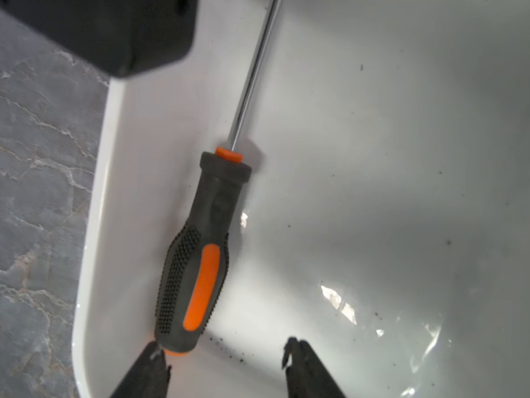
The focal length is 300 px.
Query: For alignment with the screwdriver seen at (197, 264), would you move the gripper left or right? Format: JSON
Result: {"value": "left"}
